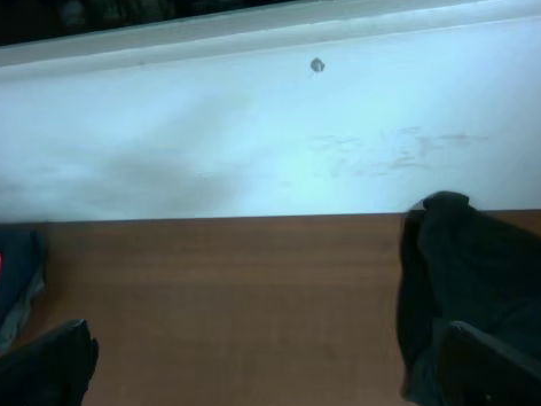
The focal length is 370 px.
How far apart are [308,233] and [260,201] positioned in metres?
0.11

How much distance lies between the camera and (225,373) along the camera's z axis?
0.59 metres

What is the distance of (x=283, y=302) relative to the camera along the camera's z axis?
2.114ft

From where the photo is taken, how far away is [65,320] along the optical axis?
69.3 cm

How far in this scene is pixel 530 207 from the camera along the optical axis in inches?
26.57

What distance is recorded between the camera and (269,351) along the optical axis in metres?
0.60

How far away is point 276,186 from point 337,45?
0.957 feet

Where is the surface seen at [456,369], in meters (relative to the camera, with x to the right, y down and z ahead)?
(0.044, 0.039, 0.087)

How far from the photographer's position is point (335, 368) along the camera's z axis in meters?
0.57

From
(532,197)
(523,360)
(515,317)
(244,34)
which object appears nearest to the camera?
(523,360)

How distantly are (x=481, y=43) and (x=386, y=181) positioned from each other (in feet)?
0.87

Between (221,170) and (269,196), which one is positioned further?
(269,196)

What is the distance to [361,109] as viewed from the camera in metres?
0.53

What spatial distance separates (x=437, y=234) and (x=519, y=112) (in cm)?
22.1

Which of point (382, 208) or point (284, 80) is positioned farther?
point (382, 208)

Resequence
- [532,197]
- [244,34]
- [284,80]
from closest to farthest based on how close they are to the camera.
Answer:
1. [244,34]
2. [284,80]
3. [532,197]

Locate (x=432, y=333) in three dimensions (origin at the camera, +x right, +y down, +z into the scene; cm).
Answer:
(24.4, 19.6, 56.1)

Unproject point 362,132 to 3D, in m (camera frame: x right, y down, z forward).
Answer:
(0.140, -0.107, 0.568)

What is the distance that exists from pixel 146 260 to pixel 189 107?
13.66 inches

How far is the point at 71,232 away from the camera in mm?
828

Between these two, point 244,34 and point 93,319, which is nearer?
point 244,34

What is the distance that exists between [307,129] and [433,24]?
0.705ft

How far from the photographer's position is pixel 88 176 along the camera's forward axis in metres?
0.71
